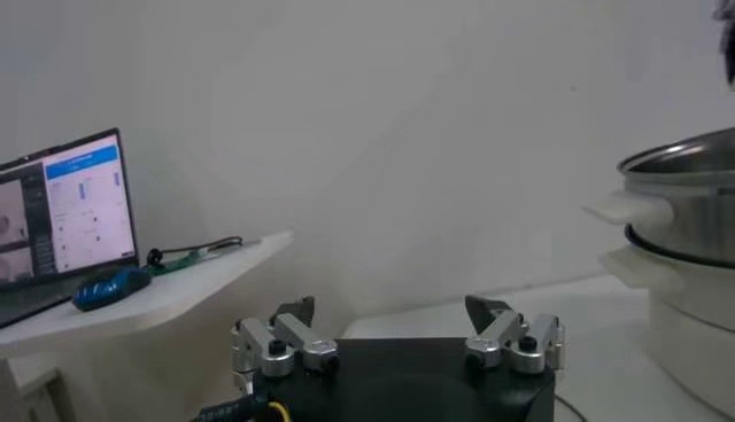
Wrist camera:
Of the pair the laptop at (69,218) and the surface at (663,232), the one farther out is the laptop at (69,218).
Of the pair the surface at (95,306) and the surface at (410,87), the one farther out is the surface at (410,87).
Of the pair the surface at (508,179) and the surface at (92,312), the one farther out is the surface at (508,179).
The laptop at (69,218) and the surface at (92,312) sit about 16 inches from each other.
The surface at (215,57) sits 29 inches from the camera.
